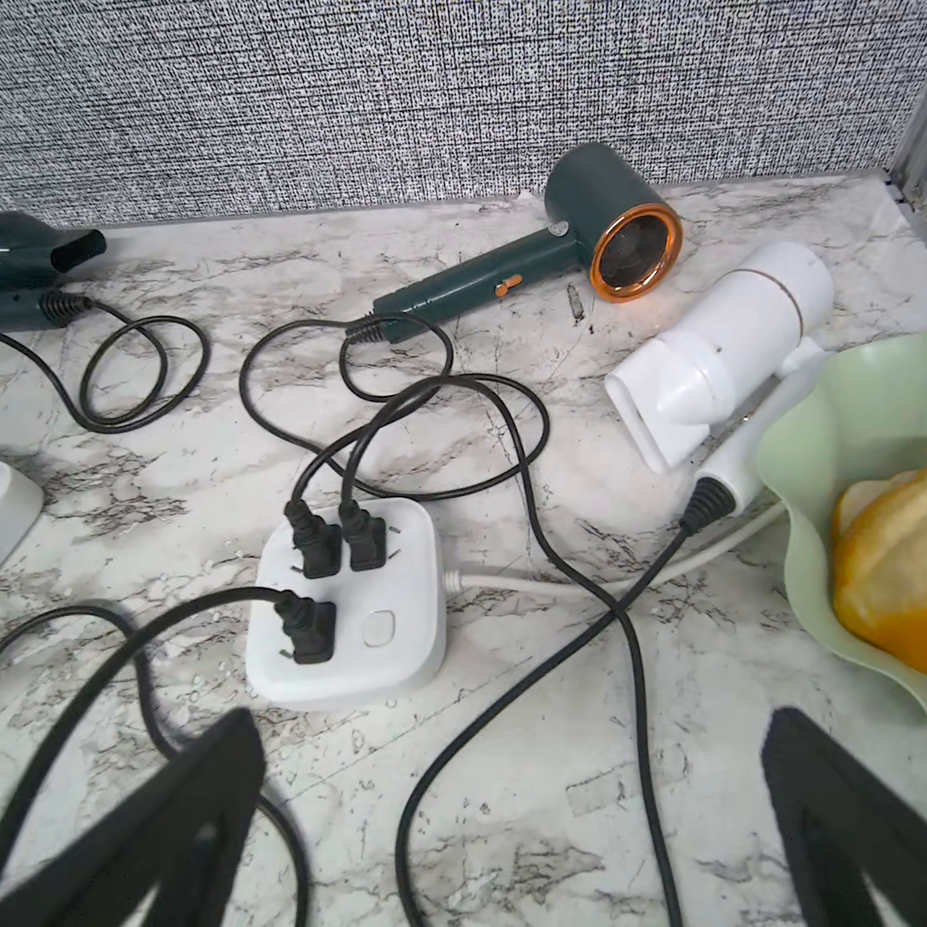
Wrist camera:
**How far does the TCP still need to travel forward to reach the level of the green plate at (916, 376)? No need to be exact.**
22 centimetres

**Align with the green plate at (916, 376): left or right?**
right

